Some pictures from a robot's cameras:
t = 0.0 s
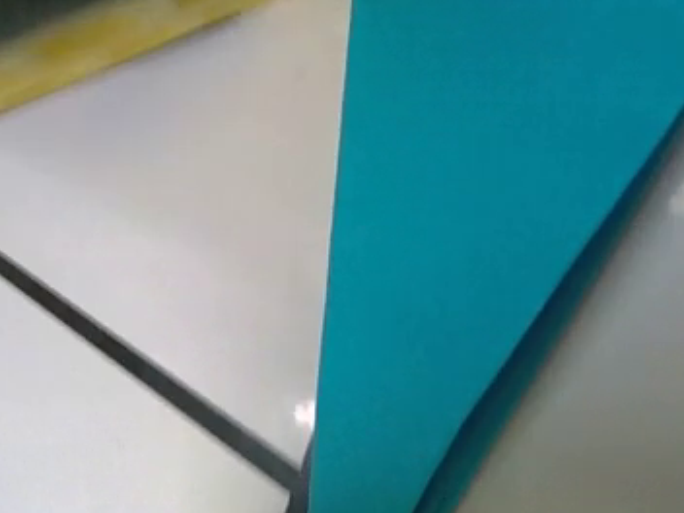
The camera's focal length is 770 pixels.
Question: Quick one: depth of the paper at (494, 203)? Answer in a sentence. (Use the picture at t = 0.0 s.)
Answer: The z-distance from the camera to the paper at (494, 203) is 7.3 cm.

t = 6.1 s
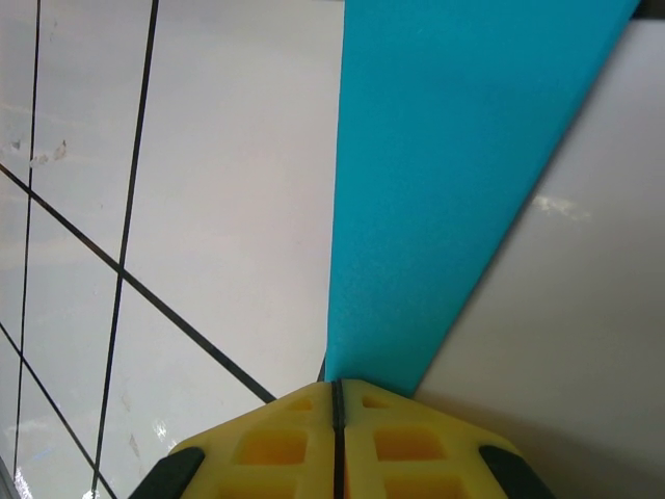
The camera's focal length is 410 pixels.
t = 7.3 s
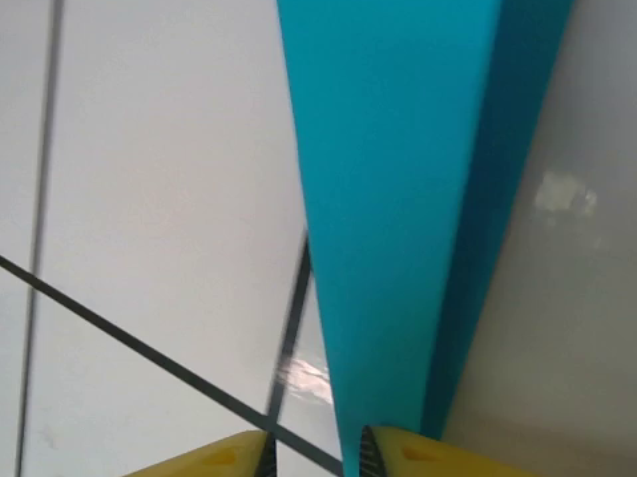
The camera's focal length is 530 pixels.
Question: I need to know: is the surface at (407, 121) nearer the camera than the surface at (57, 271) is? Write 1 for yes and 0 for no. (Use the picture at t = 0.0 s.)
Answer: 1

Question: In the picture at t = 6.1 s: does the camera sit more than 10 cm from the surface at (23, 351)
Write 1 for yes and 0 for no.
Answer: 1

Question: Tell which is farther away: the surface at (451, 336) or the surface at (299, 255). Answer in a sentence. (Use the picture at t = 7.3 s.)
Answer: Depth comparison of the surface at (451, 336) and the surface at (299, 255): the farther is the surface at (299, 255).

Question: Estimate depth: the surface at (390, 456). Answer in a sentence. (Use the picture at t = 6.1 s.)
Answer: The photo places the surface at (390, 456) at a depth of 7.2 cm.

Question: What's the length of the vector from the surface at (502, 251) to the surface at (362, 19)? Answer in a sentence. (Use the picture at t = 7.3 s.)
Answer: In the real scene, the surface at (502, 251) and the surface at (362, 19) are separated by 4.4 cm, point to point.

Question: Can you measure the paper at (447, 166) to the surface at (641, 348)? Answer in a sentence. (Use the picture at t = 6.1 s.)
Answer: The Euclidean distance from the paper at (447, 166) to the surface at (641, 348) measures 4.1 cm.

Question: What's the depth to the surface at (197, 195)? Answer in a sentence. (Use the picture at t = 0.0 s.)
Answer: The range from the camera to the surface at (197, 195) is 9.8 cm.

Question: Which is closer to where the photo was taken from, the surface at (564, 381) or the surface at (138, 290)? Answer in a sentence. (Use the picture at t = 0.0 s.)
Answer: Of the surface at (564, 381) and the surface at (138, 290), nearest the camera position is the surface at (564, 381).

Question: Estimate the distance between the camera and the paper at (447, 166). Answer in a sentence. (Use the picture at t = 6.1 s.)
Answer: The depth of the paper at (447, 166) is 7.2 cm.

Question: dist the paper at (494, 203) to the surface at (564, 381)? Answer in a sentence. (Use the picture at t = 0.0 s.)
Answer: The estimated distance from the surface at (564, 381) to the paper at (494, 203) is 1.8 cm.

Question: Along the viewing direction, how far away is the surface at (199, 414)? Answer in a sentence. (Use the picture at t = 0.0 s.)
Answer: The surface at (199, 414) lies at roughly 9.9 cm from the camera.

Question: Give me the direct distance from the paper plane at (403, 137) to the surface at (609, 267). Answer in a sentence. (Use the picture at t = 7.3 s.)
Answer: The actual distance between the paper plane at (403, 137) and the surface at (609, 267) is close to 3.8 cm.

